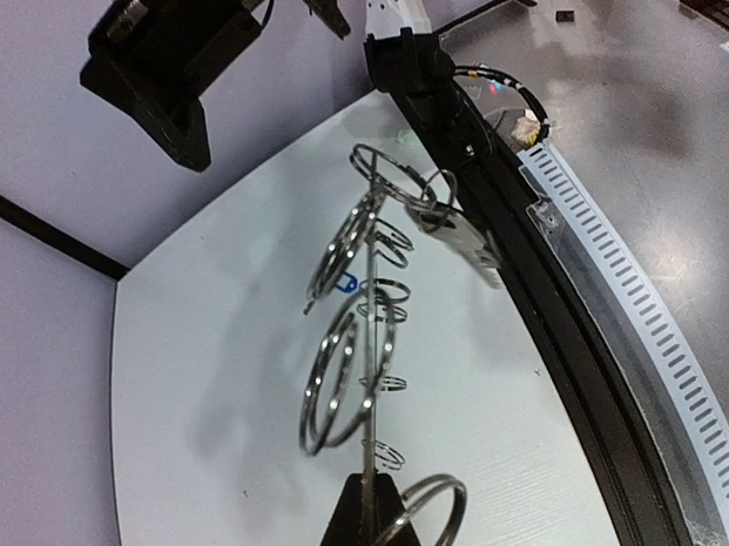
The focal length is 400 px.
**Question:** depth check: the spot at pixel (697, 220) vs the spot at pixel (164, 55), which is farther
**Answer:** The spot at pixel (697, 220)

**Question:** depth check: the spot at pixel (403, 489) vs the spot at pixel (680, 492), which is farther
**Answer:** The spot at pixel (403, 489)

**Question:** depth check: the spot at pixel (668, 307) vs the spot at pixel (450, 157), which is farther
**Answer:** The spot at pixel (450, 157)

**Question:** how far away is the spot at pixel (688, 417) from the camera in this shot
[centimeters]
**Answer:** 24.6 cm

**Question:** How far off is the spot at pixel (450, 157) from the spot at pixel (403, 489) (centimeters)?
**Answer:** 38.0 cm

